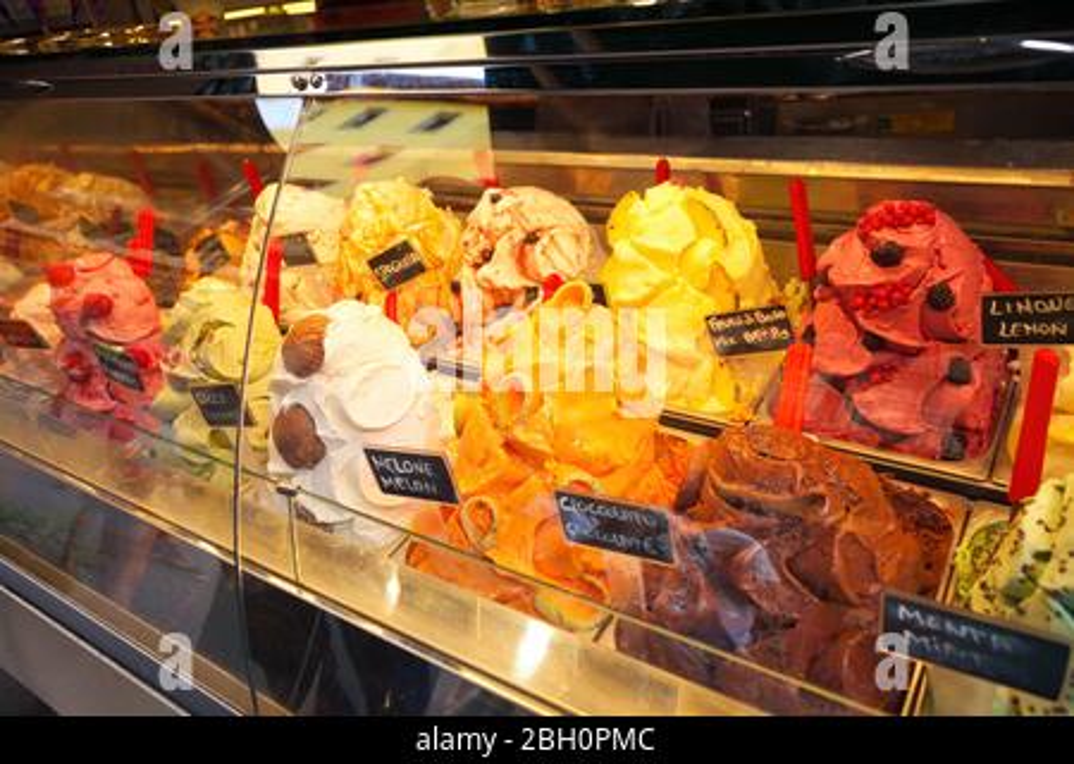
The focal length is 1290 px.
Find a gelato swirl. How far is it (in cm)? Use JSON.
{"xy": [786, 567], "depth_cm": 87.7}
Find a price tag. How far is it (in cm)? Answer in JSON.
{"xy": [616, 526], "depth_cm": 89.1}
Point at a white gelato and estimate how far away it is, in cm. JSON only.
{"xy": [349, 414], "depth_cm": 104.9}
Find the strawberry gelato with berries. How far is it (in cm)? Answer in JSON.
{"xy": [903, 337], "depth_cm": 103.2}
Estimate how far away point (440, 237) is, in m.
1.275
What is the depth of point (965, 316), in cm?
101.4
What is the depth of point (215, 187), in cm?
144.3
